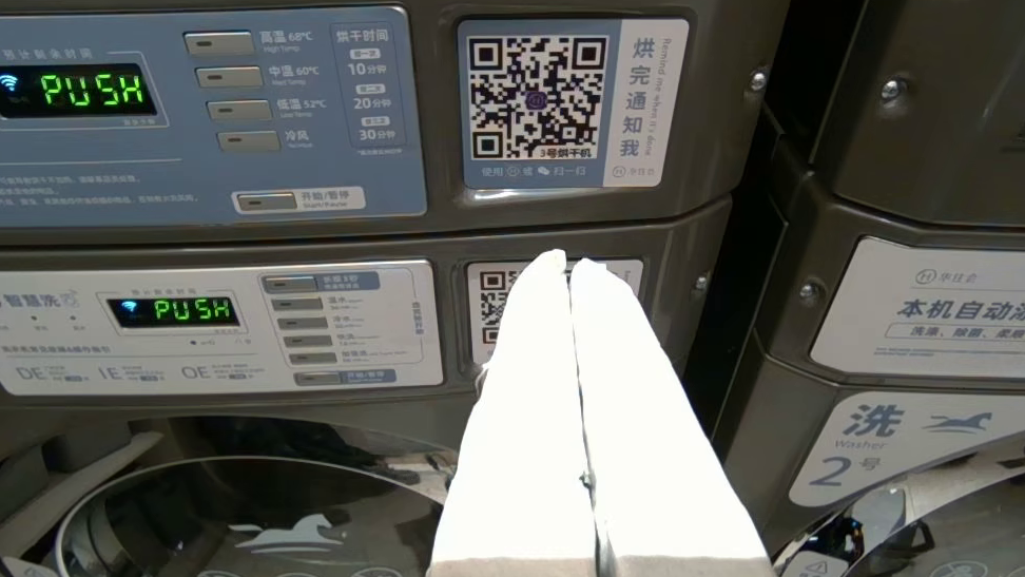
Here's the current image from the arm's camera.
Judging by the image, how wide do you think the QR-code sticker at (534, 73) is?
To grasp the QR-code sticker at (534, 73), the gripper must open about 6.1 centimeters.
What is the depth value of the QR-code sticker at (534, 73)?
The camera sees the QR-code sticker at (534, 73) at a depth of 30.5 centimeters.
